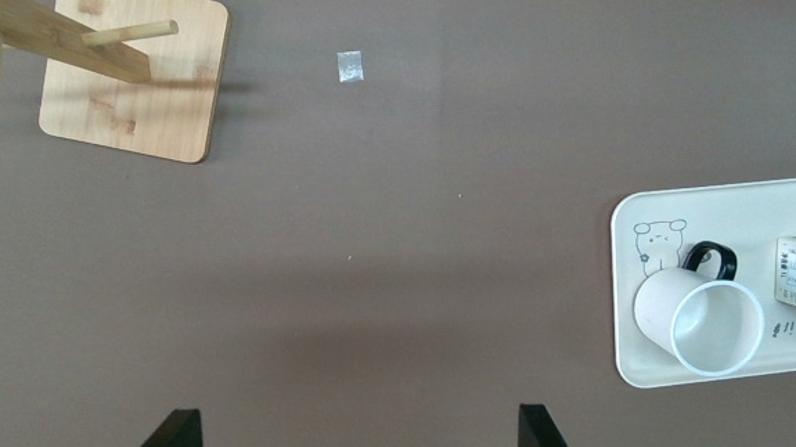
From the image, the width of the cup is estimated at 9.8cm.
